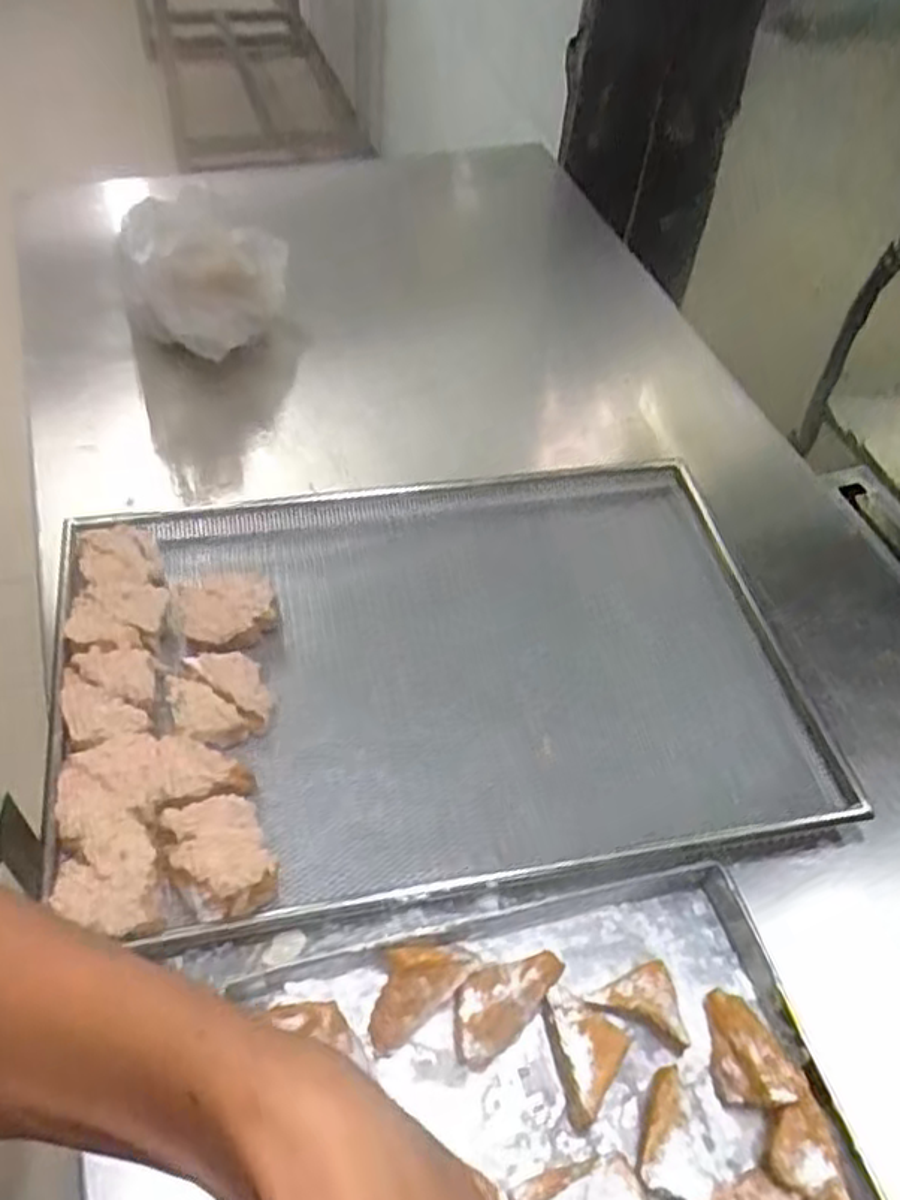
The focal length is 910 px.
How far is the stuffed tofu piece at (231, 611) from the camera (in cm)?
77.7
